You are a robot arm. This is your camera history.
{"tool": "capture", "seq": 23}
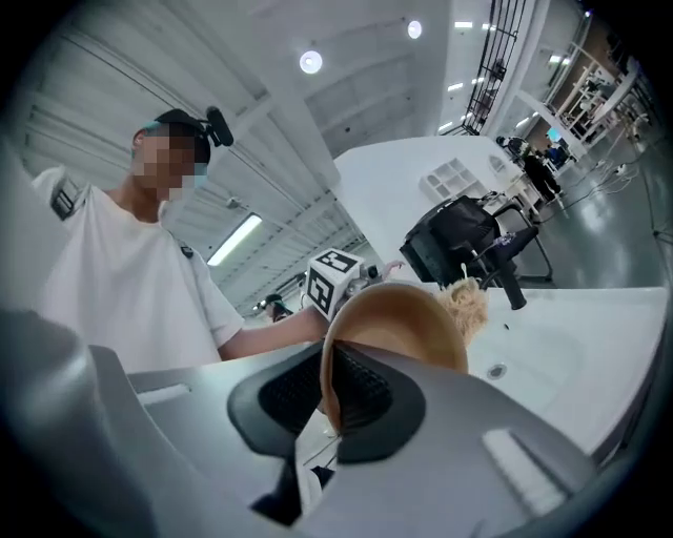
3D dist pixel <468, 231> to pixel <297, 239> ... 11.1 feet
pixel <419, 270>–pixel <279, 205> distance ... 7.9 feet
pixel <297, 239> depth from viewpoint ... 12.5 feet
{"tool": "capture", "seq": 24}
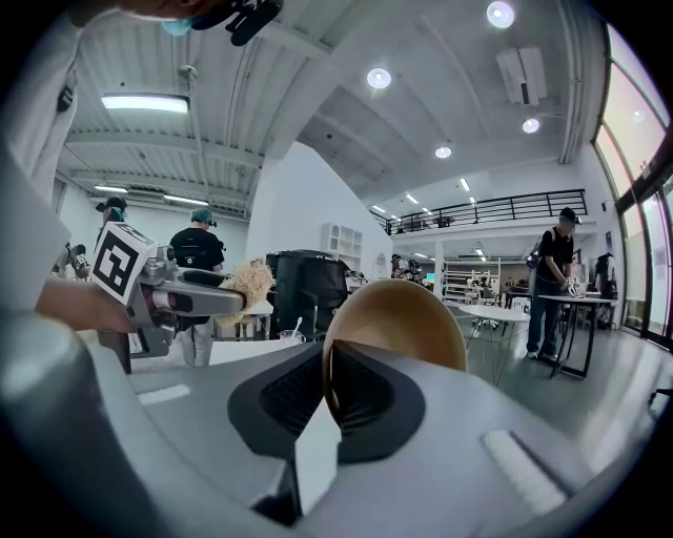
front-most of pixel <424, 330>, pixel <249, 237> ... pixel <424, 330>
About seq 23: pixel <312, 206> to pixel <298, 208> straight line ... 1.0 feet
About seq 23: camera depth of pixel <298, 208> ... 9.4 feet
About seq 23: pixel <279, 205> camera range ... 8.3 feet
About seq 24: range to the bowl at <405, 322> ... 0.4 feet
